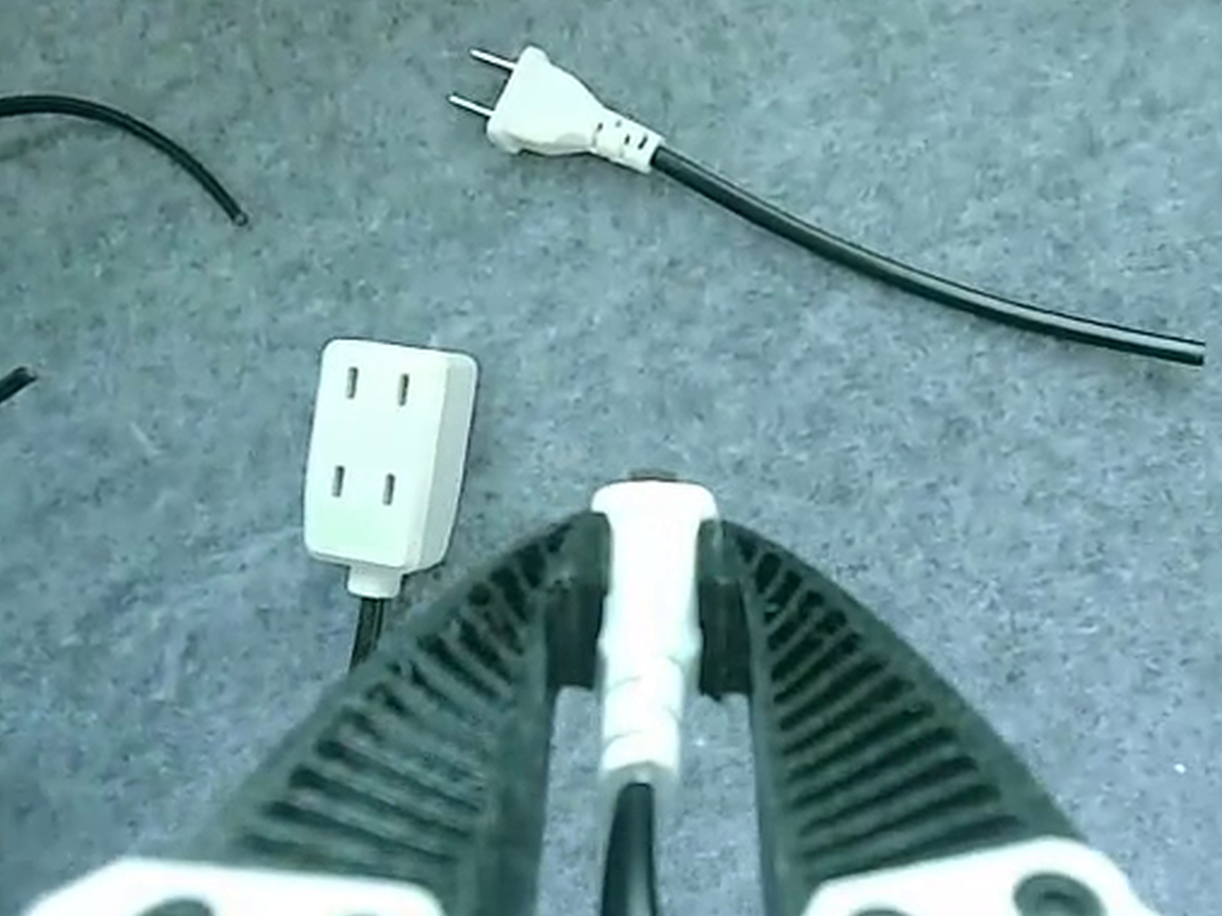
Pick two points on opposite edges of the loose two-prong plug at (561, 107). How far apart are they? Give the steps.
True size ≈ 1.9 cm
Endpoints: (531, 150), (579, 84)
Apparent size = √((579 − 531)² + (150 − 84)²) = 82 px
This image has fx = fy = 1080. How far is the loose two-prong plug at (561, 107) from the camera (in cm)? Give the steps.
Distance from the camera = focal length × true size ÷ apparent size = 1080 × 1.9 ÷ 82 = 25.0 cm
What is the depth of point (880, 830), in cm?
8.4
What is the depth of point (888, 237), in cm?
25.4
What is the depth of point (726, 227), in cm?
26.1
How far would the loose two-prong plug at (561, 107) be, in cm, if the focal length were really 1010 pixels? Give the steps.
Distance from the camera = focal length × true size ÷ apparent size = 1010 × 1.9 ÷ 82 = 23.4 cm
